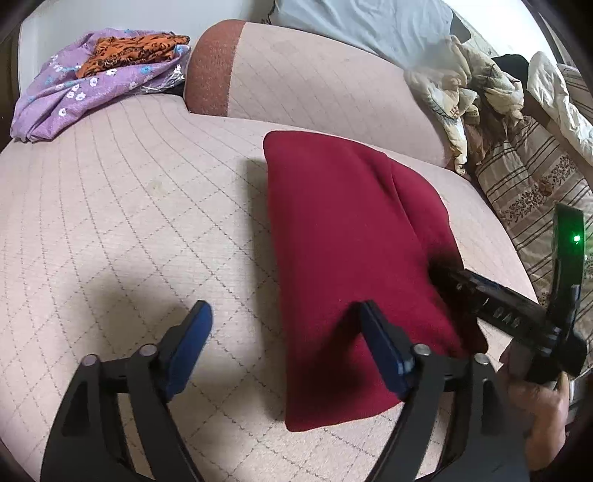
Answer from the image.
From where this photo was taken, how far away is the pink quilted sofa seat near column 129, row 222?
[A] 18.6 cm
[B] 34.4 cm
A

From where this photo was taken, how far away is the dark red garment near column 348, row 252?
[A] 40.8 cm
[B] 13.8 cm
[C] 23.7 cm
B

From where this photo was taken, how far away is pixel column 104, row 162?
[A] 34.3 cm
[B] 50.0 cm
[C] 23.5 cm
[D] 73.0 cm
C

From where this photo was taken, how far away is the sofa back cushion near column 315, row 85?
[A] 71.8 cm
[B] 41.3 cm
B

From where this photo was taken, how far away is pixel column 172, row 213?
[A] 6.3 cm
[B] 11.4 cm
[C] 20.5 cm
C

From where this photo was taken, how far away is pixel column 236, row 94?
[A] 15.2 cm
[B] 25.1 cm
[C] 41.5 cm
C

